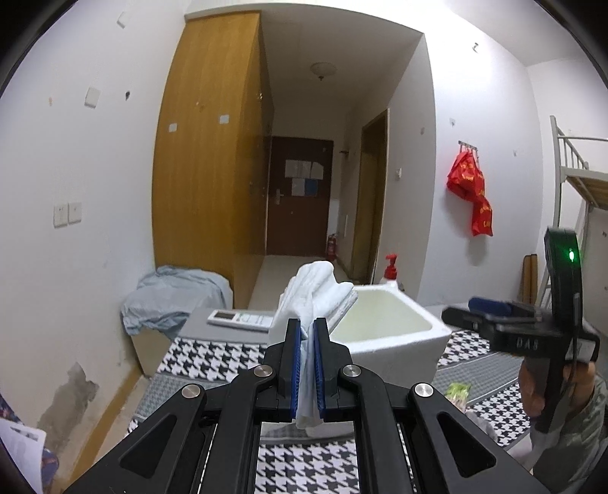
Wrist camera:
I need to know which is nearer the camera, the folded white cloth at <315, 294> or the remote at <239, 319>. the folded white cloth
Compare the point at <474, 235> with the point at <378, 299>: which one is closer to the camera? the point at <378, 299>
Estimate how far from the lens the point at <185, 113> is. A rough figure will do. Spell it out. forty-five inches
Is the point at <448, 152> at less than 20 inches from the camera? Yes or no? no
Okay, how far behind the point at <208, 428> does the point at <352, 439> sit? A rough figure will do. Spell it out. eight inches
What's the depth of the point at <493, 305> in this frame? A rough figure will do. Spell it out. eight inches
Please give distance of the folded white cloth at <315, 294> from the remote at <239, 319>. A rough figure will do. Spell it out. seventeen inches
